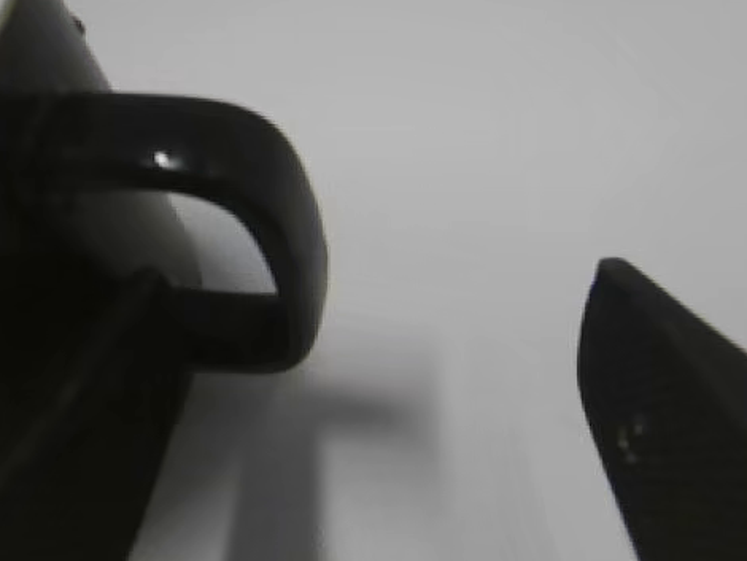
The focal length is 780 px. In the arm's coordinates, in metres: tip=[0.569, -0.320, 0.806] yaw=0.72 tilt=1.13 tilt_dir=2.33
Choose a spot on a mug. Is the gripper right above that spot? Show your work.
Mug: pixel (26, 175)
Spot straight below the gripper: (393, 413)
Error right in the picture ≈ -0.039 m
Error up in the picture ≈ 0.000 m
Picture right, in the arm's axes = (cos(yaw), sin(yaw)) = (cos(0.72), sin(0.72)) = (0.752, 0.659)
Picture up, in the arm's axes = (-sin(yaw), cos(yaw)) = (-0.659, 0.752)
Move = error right × picture right + error up × picture up = -0.039 × (0.752, 0.659) + 0.000 × (-0.659, 0.752) = (-0.029, -0.026) m
New position = tip + move = (0.569, -0.320) + (-0.029, -0.026) = (0.540, -0.346) m
Distance to move = √((-0.029)² + (-0.026)²) = 0.039 m
Lined up (within 0.02 m)? 0.039 ≥ 0.02, so no
